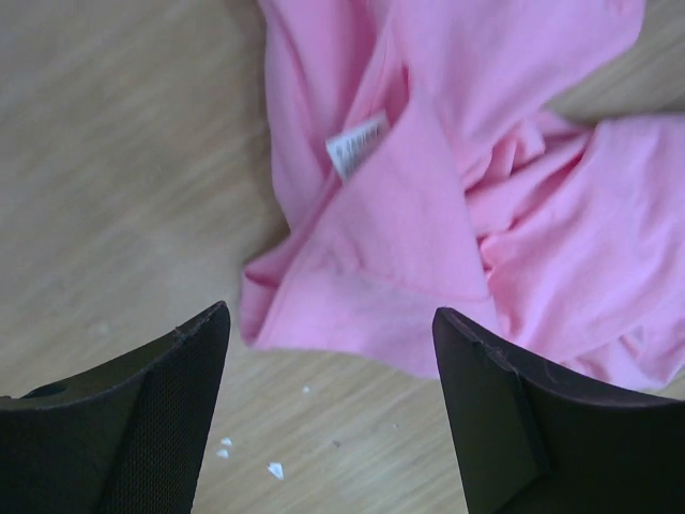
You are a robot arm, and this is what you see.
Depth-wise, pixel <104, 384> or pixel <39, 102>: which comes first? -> Of pixel <104, 384> and pixel <39, 102>, the shallower in depth is pixel <104, 384>.
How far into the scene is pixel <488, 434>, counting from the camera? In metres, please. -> The camera is separated from pixel <488, 434> by 0.097 m.
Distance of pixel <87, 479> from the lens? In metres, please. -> The z-distance from the camera to pixel <87, 479> is 0.064 m.
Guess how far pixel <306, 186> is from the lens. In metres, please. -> Relative to the camera, pixel <306, 186> sits at a depth of 0.215 m.
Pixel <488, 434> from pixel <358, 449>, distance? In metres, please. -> Pixel <358, 449> lies at a distance from pixel <488, 434> of about 0.235 m.
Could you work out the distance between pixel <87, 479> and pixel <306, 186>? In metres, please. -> The actual distance between pixel <87, 479> and pixel <306, 186> is close to 0.168 m.
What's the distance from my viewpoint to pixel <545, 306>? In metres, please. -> The camera is separated from pixel <545, 306> by 0.260 m.
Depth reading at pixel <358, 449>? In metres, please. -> Pixel <358, 449> sits 0.309 m from the camera.
